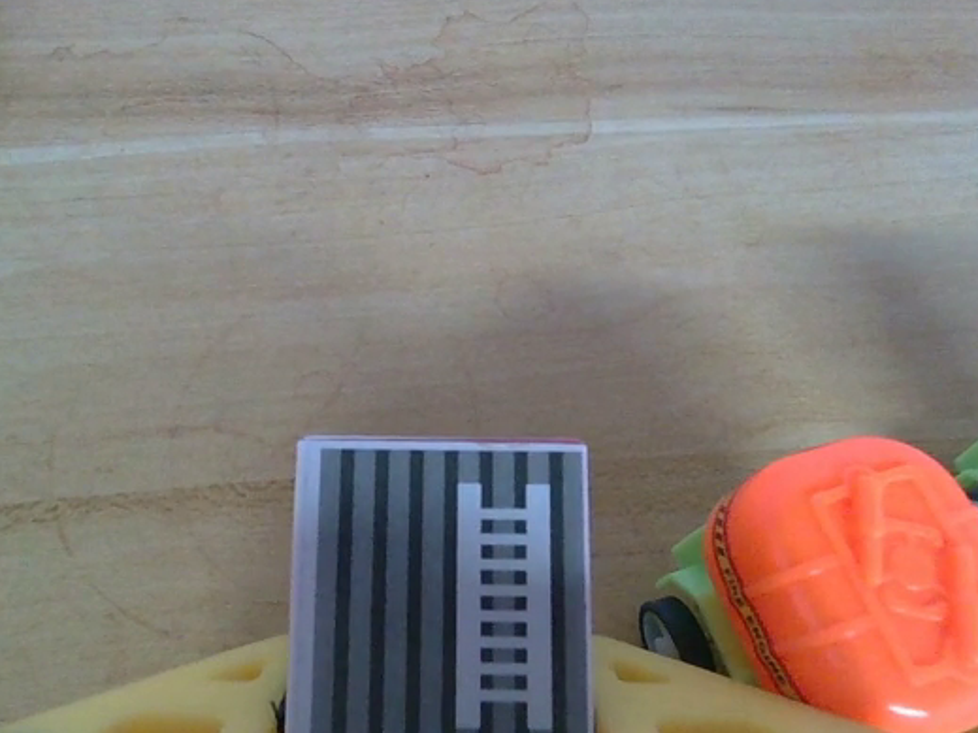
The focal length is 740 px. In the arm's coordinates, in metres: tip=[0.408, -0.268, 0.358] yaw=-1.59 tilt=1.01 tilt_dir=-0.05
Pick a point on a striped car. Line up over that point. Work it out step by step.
Striped car: pixel (440, 602)
Where the gripper would land: (438, 624)
Gap right in the picture ≈ -0.001 m
Gap up in the picture ≈ -0.004 m
Picture right, in the arm's axes = (cos(yaw), sin(yaw)) = (cos(-1.59), sin(-1.59)) = (-0.019, -1.000)
Picture up, in the arm's axes = (-sin(yaw), cos(yaw)) = (1.000, -0.019)
Move = gap right × picture right + gap up × picture up = -0.001 × (-0.019, -1.000) + (-0.004) × (1.000, -0.019) = (-0.004, 0.001) m
Goal = tip + move = (0.408, -0.268) + (-0.004, 0.001) = (0.404, -0.267) m
Length of the move = √((-0.004)² + 0.001²) = 0.004 m
Lined up already (within 0.02 m)? 0.004 < 0.02, so yes
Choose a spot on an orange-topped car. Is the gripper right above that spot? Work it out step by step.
Orange-topped car: pixel (854, 583)
Where the gripper would land: (438, 624)
Gap right in the picture ≈ 0.039 m
Gap up in the picture ≈ -0.001 m
Picture right, in the arm's axes = (cos(yaw), sin(yaw)) = (cos(-1.59), sin(-1.59)) = (-0.019, -1.000)
Picture up, in the arm's axes = (-sin(yaw), cos(yaw)) = (1.000, -0.019)
Move = gap right × picture right + gap up × picture up = 0.039 × (-0.019, -1.000) + (-0.001) × (1.000, -0.019) = (-0.002, -0.039) m
Goal = tip + move = (0.408, -0.268) + (-0.002, -0.039) = (0.406, -0.307) m
Length of the move = √((-0.002)² + (-0.039)²) = 0.039 m
Lined up (within 0.02 m)? 0.039 ≥ 0.02, so no
